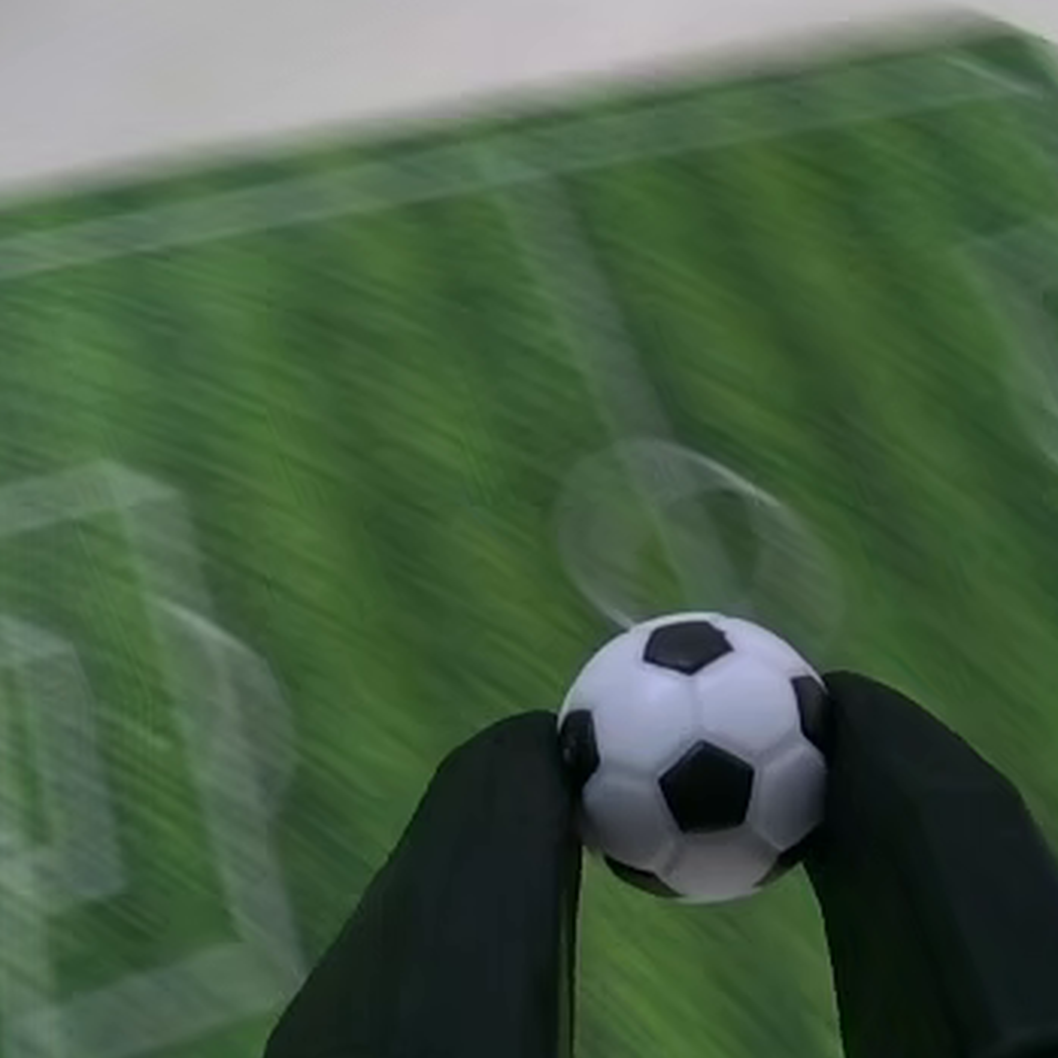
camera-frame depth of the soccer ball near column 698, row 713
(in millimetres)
89 mm
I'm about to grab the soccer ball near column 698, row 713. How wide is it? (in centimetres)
2.0 cm
